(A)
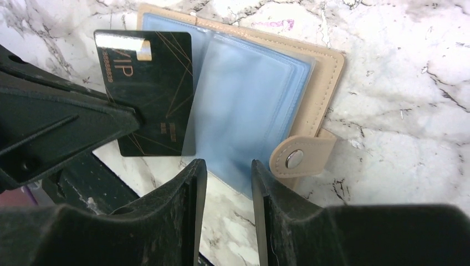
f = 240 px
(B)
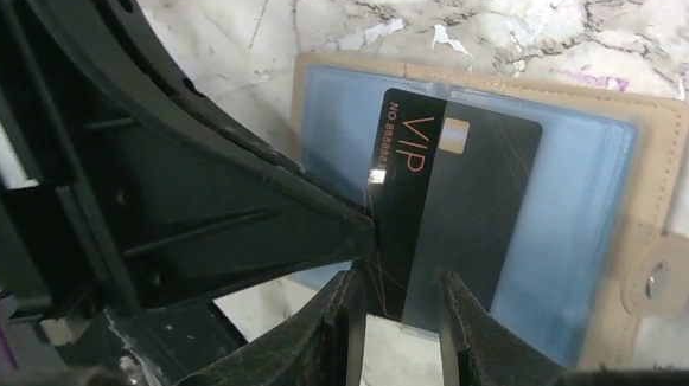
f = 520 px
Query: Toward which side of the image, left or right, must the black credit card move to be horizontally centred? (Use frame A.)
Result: right
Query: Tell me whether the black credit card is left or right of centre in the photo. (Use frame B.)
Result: right
